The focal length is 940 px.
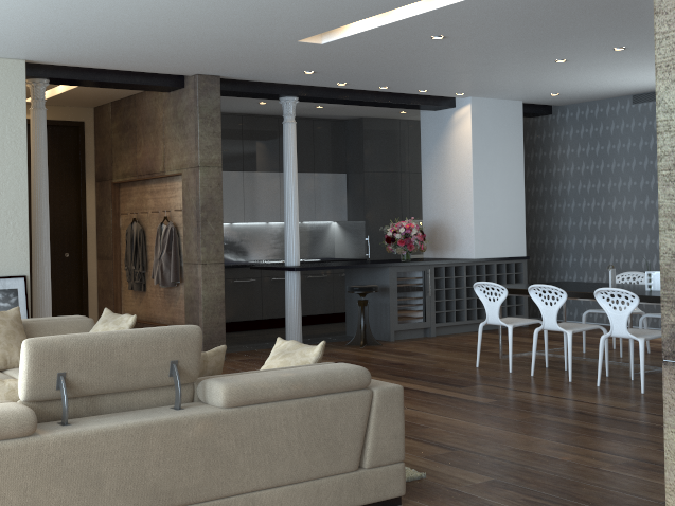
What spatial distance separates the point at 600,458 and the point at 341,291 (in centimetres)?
822

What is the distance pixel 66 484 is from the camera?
143 inches

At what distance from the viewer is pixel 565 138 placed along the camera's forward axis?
1303 centimetres

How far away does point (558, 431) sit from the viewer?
622 centimetres

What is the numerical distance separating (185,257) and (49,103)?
315 centimetres

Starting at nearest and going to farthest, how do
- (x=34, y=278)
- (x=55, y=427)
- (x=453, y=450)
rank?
(x=55, y=427)
(x=453, y=450)
(x=34, y=278)

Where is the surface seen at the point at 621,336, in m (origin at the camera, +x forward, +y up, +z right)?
(7.71, -0.67, 2.30)

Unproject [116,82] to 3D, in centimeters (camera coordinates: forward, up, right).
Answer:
(945, 174, -225)

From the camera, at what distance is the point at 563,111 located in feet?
42.8

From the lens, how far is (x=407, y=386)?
8040mm

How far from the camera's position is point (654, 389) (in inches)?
304

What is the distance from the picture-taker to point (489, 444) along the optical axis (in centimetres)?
590

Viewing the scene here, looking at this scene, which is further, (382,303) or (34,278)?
(382,303)

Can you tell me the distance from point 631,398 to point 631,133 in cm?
571

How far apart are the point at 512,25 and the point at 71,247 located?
6707 millimetres

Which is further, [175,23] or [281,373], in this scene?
[175,23]

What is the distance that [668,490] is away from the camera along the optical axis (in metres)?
2.44

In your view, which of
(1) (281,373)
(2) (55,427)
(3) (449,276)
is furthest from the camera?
(3) (449,276)

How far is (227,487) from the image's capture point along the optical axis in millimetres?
4049

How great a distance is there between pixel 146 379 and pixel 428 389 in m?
4.22

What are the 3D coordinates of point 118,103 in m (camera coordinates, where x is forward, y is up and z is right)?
(11.38, 1.83, -2.68)

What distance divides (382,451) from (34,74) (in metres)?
6.05
